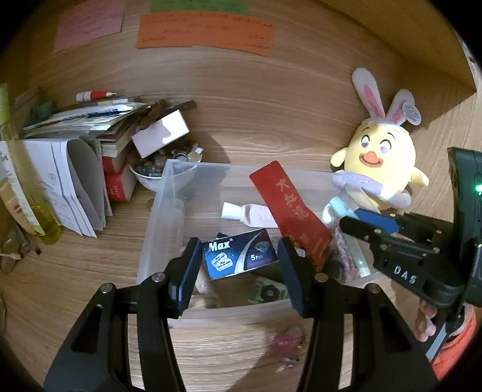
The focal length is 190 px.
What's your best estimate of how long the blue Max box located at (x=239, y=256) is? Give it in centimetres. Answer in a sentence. The real-world length of the blue Max box located at (x=239, y=256) comes to approximately 4.8 centimetres.
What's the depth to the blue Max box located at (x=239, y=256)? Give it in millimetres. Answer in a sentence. The camera is separated from the blue Max box located at (x=239, y=256) by 119 millimetres.
